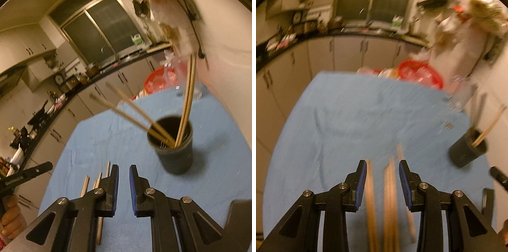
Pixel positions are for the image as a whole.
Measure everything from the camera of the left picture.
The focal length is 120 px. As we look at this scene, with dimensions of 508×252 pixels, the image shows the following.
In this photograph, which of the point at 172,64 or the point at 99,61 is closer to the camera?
the point at 172,64

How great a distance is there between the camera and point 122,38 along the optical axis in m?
1.558

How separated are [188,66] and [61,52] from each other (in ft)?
7.614

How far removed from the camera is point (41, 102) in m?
1.527

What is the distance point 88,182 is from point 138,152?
17.7 centimetres

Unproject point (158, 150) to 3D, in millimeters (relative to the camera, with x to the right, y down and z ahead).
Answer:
(52, 37, 178)

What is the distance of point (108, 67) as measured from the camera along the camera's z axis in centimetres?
172.8

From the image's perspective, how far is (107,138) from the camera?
43.5cm

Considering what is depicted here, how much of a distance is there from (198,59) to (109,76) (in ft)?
3.626

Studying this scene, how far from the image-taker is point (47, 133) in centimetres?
103.7

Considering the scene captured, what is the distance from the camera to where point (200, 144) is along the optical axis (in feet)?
0.796

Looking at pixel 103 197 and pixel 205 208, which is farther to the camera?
pixel 205 208

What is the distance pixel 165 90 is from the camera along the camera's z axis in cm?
50.2

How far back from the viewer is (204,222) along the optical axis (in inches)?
1.55

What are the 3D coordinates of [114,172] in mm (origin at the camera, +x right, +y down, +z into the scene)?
(-10, 42, 103)

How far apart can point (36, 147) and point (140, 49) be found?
1842mm

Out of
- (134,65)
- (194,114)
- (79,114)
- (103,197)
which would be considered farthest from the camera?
(79,114)
